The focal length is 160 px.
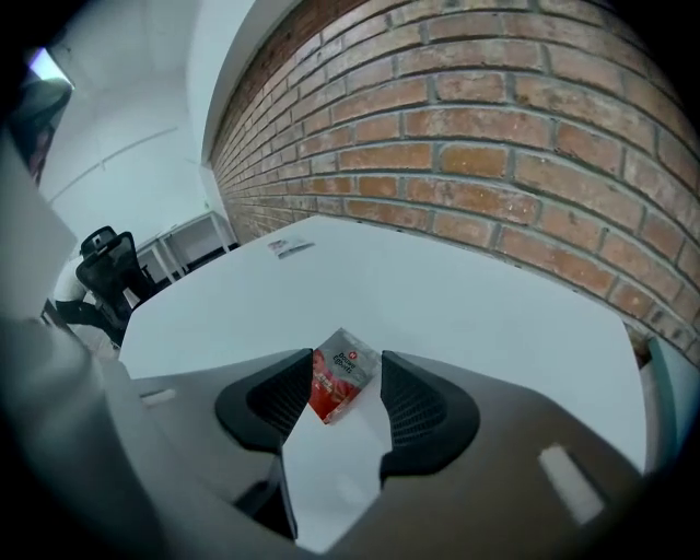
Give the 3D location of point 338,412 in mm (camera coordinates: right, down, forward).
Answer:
(-8, 109, 108)

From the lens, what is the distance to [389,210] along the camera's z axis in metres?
0.334

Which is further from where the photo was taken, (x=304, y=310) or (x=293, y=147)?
(x=293, y=147)

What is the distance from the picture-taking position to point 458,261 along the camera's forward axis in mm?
235

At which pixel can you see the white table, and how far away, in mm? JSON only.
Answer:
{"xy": [459, 294], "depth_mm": 184}

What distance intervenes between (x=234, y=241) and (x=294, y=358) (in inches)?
116.17

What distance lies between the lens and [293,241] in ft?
1.125

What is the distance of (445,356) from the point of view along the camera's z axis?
13.2 centimetres

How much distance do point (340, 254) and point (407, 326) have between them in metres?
0.175

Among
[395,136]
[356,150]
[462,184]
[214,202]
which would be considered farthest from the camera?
[214,202]

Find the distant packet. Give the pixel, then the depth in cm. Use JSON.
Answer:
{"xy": [289, 246], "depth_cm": 31.8}

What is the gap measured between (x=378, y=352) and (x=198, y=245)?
301.0 cm

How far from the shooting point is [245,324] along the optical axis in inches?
7.26

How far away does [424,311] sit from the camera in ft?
0.571

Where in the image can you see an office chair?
(104, 273)

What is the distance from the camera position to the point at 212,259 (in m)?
2.185

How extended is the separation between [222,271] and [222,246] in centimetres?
268.9

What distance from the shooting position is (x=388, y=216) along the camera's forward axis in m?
0.343

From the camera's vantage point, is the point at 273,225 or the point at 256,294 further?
the point at 273,225

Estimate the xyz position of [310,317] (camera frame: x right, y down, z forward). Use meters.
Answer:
(-0.044, 0.050, 0.187)
